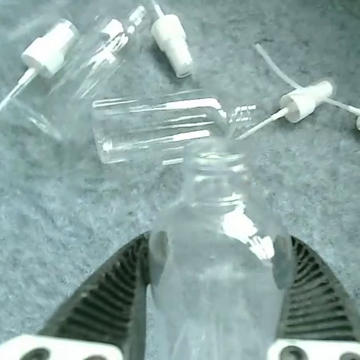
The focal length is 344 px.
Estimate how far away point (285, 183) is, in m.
0.26
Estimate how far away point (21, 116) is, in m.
0.25
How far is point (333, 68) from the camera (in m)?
0.30
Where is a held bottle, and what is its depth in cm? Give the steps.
Pixel: (219, 298)
Edges: (149, 248), (292, 248)
Apparent span = 292 - 149 = 143 px
Real span: about 4.6 cm
Depth = focal length * real span / apparent span = 344 * 4.6 / 143 = 11.1 cm
